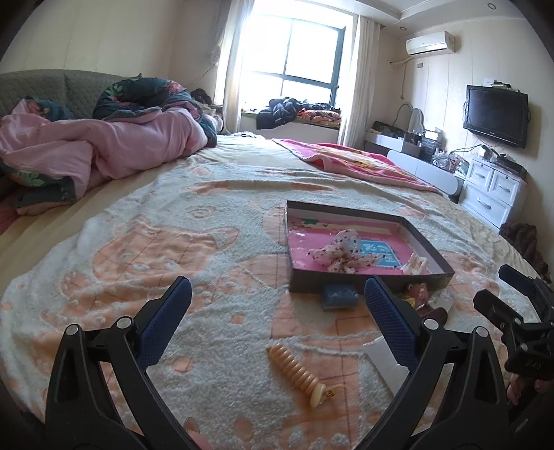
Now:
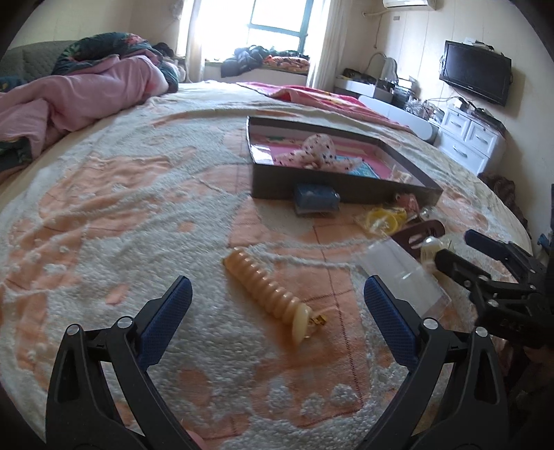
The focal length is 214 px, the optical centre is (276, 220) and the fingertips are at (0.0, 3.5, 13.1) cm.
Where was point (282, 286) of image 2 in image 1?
[308, 369]
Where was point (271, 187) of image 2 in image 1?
[304, 285]
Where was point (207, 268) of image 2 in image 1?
[256, 354]
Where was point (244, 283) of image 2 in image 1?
[282, 367]
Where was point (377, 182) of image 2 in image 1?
[393, 278]
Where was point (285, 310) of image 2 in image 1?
[308, 386]
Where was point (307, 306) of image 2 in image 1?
[323, 384]
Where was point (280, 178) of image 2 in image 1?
[312, 279]
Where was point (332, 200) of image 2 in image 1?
[353, 300]
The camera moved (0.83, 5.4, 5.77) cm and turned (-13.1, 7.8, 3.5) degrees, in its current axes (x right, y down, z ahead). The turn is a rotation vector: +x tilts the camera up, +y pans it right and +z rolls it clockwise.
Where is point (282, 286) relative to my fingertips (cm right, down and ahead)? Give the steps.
In image 1: (308, 369)
Lens distortion: too large to triangulate
Estimated depth ≈ 13.7 cm
Right of the camera = (x - centre x) · depth / focal length = (282 - 276) · 13.7 / 214 = 0.4 cm
Down from the camera = (y - centre y) · depth / focal length = (286 - 220) · 13.7 / 214 = 4.2 cm
From the fingertips = (right, down, depth) - fingertips = (0.4, 4.2, 13.7) - (0.0, 3.5, 13.1) = (0.4, 0.7, 0.6) cm
Between the fingers? yes
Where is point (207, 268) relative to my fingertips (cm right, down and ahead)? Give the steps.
In image 1: (256, 354)
Lens distortion: large, but it has little effect on this depth
Corrected for the turn = (256, 354) rotated by (13.1, -7.8, -3.5) degrees = (236, 297)
Disparity in x = 236 - 207 = 29 px
Pixels from centre = 236 - 276 = -40 px
Depth = (focal length · move right - pixels from centre · move ahead) / disparity = (214 · 0.83 - (-40) · 5.77) / 29 = (177.62 - (-230.8)) / 29 = 408.42 / 29 = 14.1 cm
Right of the camera ≈ -4.8 cm
Down from the camera ≈ 3.3 cm
From the fingertips = (right, down, depth) - fingertips = (-4.8, 3.3, 14.1) - (0.0, 3.5, 13.1) = (-4.8, -0.2, 1.0) cm
Between the fingers? maybe
